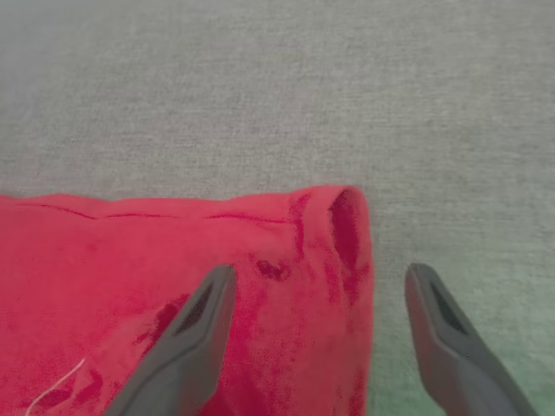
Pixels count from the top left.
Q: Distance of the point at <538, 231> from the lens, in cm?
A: Its depth is about 12.9 cm.
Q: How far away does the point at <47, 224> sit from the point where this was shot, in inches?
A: Somewhere near 6.7 in.
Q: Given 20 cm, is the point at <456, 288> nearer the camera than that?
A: yes
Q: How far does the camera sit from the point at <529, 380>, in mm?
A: About 114 mm from the camera.
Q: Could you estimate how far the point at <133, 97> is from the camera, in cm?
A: Depth: 20.2 cm.
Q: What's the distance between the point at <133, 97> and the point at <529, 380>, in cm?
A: I'd say 19.5 cm.
